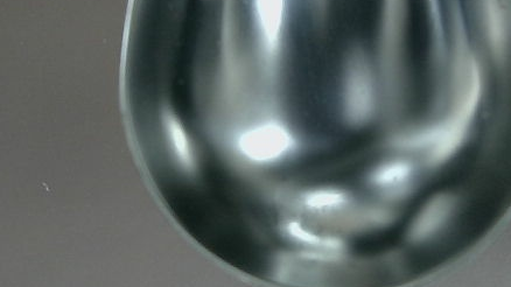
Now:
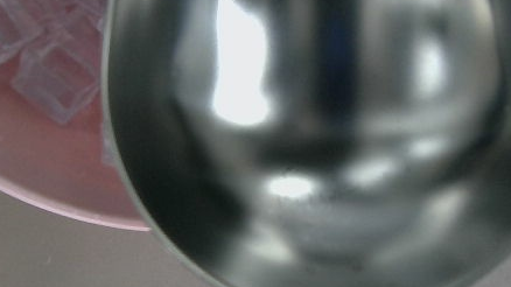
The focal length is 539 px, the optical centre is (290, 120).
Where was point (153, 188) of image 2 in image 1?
on the gripper
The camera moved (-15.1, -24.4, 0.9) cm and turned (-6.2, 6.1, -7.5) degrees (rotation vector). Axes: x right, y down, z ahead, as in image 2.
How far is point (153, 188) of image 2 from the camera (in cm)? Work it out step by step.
Same point in image 1: it moves with the camera, so can't triangulate
Depth: about 11.5 cm
